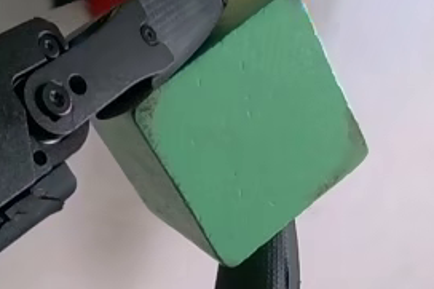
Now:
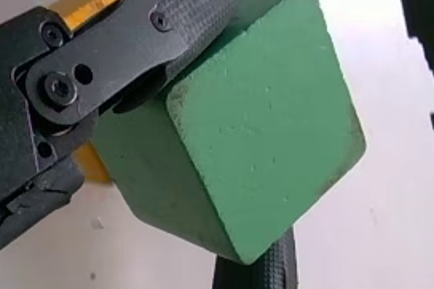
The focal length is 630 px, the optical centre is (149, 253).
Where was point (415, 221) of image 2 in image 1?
out of view
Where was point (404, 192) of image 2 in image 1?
out of view
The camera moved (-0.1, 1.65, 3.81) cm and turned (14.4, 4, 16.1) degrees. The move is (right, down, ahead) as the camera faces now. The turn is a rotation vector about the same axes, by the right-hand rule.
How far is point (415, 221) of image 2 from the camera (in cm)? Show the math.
Match in image 1: out of view, so can't triangulate
Depth ≈ 43.6 cm
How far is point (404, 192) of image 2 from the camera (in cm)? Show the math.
Match in image 1: out of view, so can't triangulate
Depth ≈ 42.3 cm
